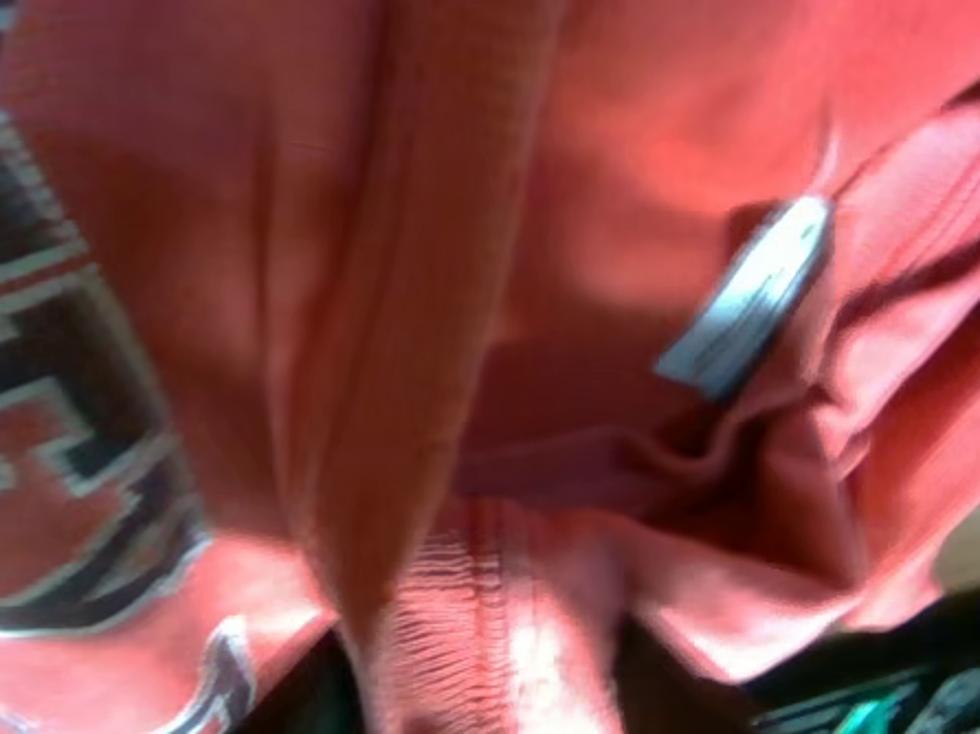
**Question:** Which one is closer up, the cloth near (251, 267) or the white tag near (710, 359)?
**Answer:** the cloth

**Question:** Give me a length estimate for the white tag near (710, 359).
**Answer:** 3.1 cm

